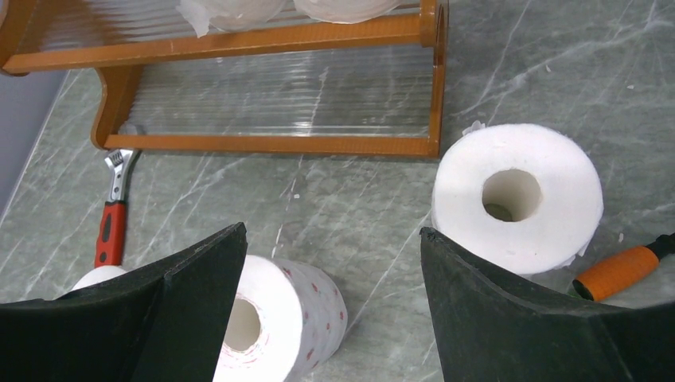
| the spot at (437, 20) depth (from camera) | 242 millimeters |
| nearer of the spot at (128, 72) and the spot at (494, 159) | the spot at (494, 159) |
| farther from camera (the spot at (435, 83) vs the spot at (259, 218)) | the spot at (259, 218) |
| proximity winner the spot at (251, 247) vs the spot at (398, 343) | the spot at (398, 343) |
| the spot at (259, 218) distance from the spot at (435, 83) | 257 millimeters |
